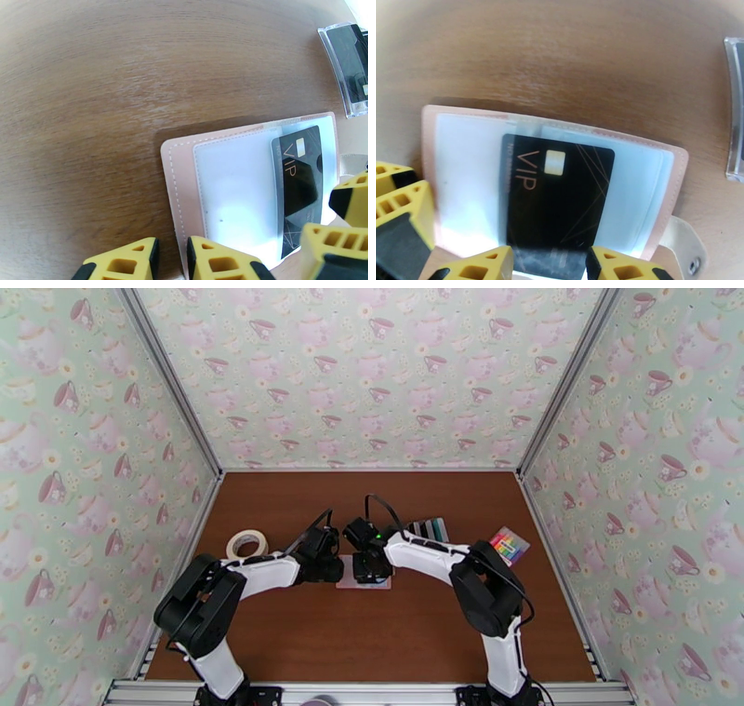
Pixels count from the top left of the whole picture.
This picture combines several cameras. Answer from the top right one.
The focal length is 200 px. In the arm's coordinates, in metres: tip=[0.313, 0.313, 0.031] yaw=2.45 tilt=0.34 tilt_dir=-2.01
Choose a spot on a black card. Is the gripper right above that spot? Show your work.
Black card: pixel (560, 206)
Where the gripper would land: (563, 238)
Offset right in the image ≈ -0.002 m
Offset up in the image ≈ 0.019 m
Image right, in the arm's axes = (cos(yaw), sin(yaw)) = (cos(2.45), sin(2.45)) = (-0.770, 0.638)
Image up, in the arm's axes = (-sin(yaw), cos(yaw)) = (-0.638, -0.770)
Move = offset right × image right + offset up × image up = -0.002 × (-0.770, 0.638) + 0.019 × (-0.638, -0.770) = (-0.011, -0.016) m
Goal = tip + move = (0.313, 0.313) + (-0.011, -0.016) = (0.302, 0.297) m
Length of the move = √((-0.011)² + (-0.016)²) = 0.019 m
Lined up (within 0.02 m)? 0.019 < 0.02, so yes
